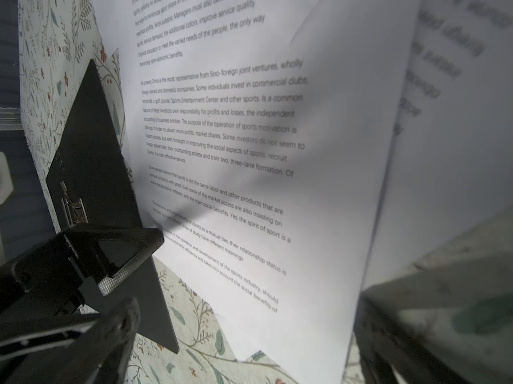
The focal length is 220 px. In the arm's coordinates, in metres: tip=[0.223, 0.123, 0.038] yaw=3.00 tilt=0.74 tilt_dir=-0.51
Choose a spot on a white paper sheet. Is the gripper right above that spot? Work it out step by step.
White paper sheet: pixel (479, 149)
Spot straight below the gripper: (282, 274)
Error right in the image ≈ 0.064 m
Error up in the image ≈ 0.066 m
Image right, in the arm's axes = (cos(yaw), sin(yaw)) = (cos(3.00), sin(3.00)) = (-0.990, 0.141)
Image up, in the arm's axes = (-sin(yaw), cos(yaw)) = (-0.141, -0.990)
Move = error right × image right + error up × image up = 0.064 × (-0.990, 0.141) + 0.066 × (-0.141, -0.990) = (-0.073, -0.056) m
Target = tip + move = (0.223, 0.123) + (-0.073, -0.056) = (0.150, 0.067) m
Length of the move = √((-0.073)² + (-0.056)²) = 0.092 m
Lined up (within 0.02 m)? 0.092 ≥ 0.02, so no
